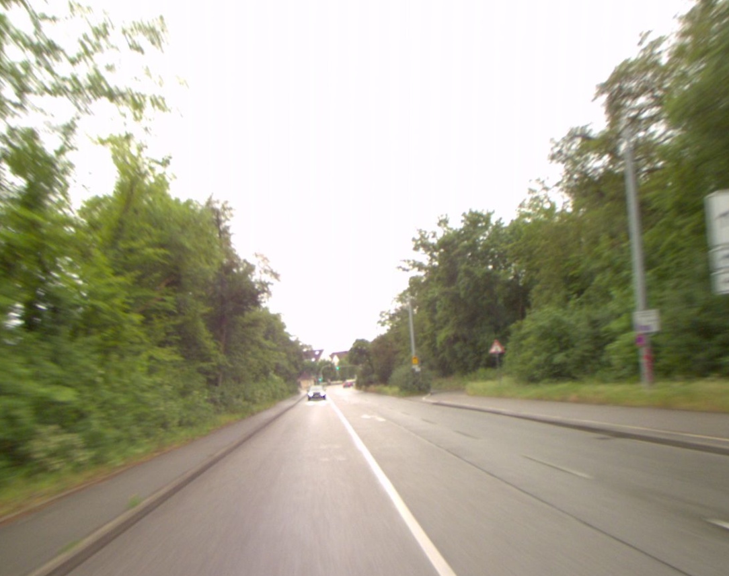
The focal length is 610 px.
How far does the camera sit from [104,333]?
15.6 m

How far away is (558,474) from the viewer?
1004 centimetres

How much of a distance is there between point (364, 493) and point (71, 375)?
20.8 ft

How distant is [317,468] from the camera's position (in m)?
11.7

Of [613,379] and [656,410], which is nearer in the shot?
[656,410]

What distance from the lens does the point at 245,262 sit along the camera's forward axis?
111 feet

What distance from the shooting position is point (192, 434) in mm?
16960

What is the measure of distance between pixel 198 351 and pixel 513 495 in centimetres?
2515

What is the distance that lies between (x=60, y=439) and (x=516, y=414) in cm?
1615

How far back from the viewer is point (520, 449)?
43.9 ft

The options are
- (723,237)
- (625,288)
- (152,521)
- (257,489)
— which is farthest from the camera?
(625,288)

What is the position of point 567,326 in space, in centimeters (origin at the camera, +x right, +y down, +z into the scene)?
(933, 196, 3027)

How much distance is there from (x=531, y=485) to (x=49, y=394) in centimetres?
837

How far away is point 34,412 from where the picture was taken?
9506 millimetres

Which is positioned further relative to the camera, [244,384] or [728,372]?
[244,384]

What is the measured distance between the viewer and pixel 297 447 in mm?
15549

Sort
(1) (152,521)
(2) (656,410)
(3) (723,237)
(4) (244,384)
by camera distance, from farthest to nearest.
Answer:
(4) (244,384), (2) (656,410), (3) (723,237), (1) (152,521)

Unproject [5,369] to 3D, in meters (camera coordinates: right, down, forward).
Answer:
(-5.97, 1.30, 9.43)

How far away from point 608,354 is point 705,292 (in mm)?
7082

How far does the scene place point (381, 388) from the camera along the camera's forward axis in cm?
7327

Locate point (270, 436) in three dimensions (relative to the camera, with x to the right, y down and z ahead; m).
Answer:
(-3.11, 4.79, 19.18)

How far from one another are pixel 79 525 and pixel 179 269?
21.3 m

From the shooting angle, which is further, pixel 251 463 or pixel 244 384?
pixel 244 384
